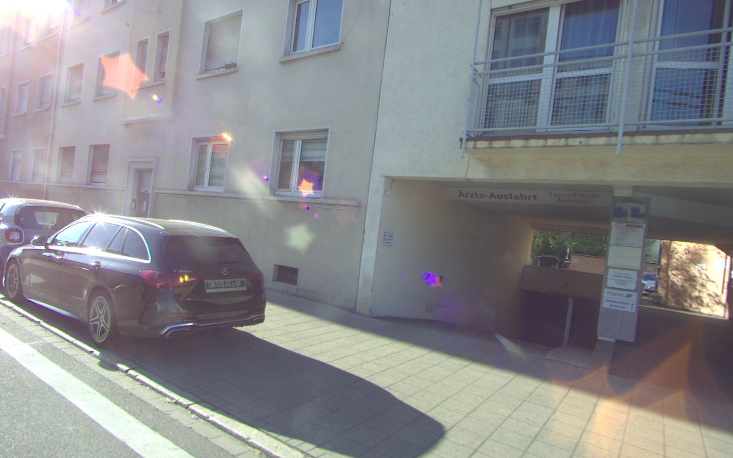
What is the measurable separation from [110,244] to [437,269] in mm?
7244

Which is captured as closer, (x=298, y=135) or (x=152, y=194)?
(x=298, y=135)

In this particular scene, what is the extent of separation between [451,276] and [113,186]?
1137 centimetres

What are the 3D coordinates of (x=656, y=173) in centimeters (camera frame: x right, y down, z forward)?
(387, -70, 590)

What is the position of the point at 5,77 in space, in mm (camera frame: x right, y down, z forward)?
(-18229, -7347, 21069)

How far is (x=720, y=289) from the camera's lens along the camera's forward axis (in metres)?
14.9

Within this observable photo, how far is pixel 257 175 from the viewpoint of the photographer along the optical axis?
33.1 ft

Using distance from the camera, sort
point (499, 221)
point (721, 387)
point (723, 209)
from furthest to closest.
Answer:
point (499, 221) → point (723, 209) → point (721, 387)

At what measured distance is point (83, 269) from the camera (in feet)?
16.3

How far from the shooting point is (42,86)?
18.8 meters

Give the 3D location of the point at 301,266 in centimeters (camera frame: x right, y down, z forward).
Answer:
(-141, 76, 912)

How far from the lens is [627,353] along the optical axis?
22.9 feet

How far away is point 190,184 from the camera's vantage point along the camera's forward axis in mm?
11771

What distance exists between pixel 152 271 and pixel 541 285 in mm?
15182

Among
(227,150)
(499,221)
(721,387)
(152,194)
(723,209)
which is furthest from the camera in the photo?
(499,221)

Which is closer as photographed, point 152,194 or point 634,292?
point 634,292

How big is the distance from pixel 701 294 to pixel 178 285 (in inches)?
698

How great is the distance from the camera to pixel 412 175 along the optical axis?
781cm

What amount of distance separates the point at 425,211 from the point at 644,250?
13.4 feet

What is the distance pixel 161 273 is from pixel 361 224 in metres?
4.45

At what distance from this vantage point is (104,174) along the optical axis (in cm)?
1475

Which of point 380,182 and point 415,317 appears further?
point 415,317

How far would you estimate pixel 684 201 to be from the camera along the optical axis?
28.0 ft
